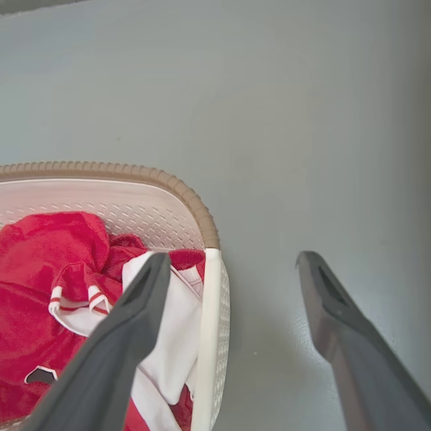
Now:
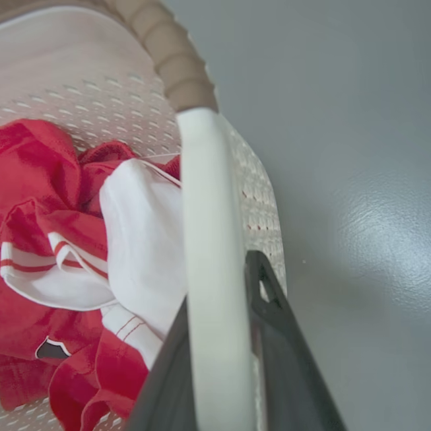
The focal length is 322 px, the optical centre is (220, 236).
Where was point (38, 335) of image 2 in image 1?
[29, 364]
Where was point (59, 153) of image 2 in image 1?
[99, 236]
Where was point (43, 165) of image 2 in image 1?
[87, 241]
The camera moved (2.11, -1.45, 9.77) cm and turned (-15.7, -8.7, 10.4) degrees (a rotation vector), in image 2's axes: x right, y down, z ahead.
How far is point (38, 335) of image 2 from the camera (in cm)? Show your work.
Same point in image 1: (29, 364)
Lens distortion: small
With the camera's turn undone = (29, 364) rotated by (15.7, 8.7, -10.4) degrees = (116, 288)
Disparity in x = 116 - 38 = 78 px
Pixels from centre = 116 - 220 = -104 px
Depth = (focal length × move right - pixels from centre × move ahead) / disparity = (322 × 2.11 - (-104) × 9.77) / 78 = (679.42 - (-1016.08)) / 78 = 1695.5 / 78 = 21.7 cm
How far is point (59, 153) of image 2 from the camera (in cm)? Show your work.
Same point in image 1: (99, 236)
Lens distortion: small
With the camera's turn undone = (99, 236) rotated by (15.7, 8.7, -10.4) degrees = (144, 165)
Disparity in x = 144 - 59 = 85 px
Pixels from centre = 144 - 220 = -76 px
Depth = (focal length × move right - pixels from centre × move ahead) / disparity = (322 × 2.11 - (-76) × 9.77) / 85 = (679.42 - (-742.52)) / 85 = 1421.94 / 85 = 16.7 cm
